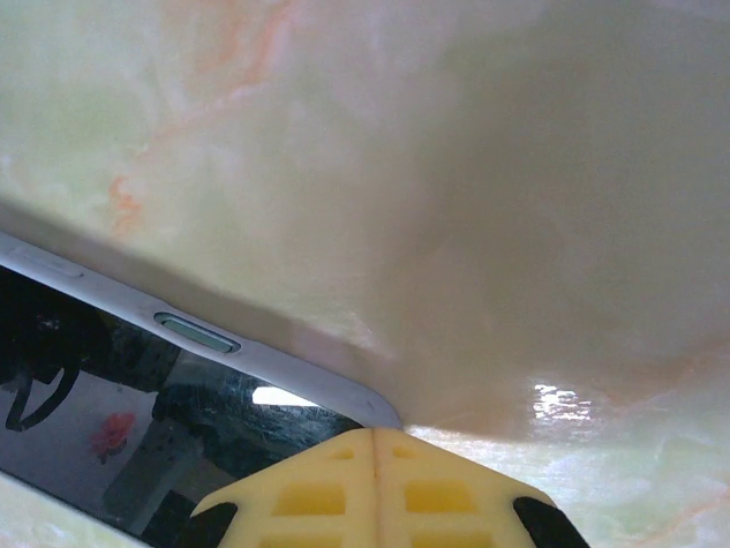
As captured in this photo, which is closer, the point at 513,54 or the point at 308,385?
the point at 513,54

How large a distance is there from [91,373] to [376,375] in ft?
0.228

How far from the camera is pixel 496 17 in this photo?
73 millimetres

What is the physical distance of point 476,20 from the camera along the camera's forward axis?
74mm

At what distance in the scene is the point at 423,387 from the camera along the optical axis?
3.85 inches

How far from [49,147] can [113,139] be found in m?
0.019

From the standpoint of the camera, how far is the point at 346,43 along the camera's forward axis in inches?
3.15

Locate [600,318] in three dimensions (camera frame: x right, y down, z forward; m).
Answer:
(0.044, 0.008, 0.083)

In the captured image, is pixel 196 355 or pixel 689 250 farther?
pixel 196 355

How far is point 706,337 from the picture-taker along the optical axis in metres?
0.079

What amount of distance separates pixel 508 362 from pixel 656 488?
4.0 centimetres

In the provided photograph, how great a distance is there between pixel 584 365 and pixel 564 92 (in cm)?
5.0

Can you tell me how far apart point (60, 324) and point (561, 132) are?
0.381ft

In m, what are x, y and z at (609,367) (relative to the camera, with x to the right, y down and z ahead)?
(0.047, 0.018, 0.086)

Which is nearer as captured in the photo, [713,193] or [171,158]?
[713,193]

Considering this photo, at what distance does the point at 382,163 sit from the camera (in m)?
0.085

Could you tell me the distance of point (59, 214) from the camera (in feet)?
0.361

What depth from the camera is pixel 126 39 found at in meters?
0.091

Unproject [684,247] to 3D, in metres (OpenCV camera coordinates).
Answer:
(0.055, -0.005, 0.076)

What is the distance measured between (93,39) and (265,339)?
73 millimetres

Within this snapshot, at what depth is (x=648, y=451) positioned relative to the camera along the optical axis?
89 mm
